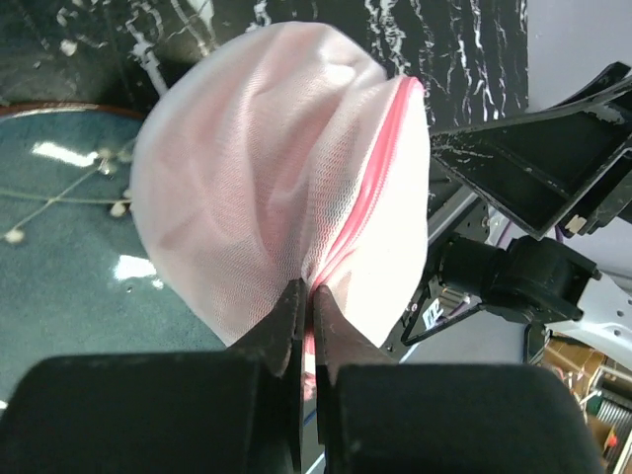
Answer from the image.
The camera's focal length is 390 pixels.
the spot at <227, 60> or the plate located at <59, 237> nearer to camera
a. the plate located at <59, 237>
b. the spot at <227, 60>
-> b.
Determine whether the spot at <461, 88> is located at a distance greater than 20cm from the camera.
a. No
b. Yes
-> b.
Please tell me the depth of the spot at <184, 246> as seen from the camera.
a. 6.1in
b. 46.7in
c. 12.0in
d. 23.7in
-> a.
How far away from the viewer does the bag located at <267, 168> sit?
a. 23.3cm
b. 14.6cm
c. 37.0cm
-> b.
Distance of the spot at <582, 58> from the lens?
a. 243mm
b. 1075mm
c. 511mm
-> c.
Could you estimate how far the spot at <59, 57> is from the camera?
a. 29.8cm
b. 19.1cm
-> b.
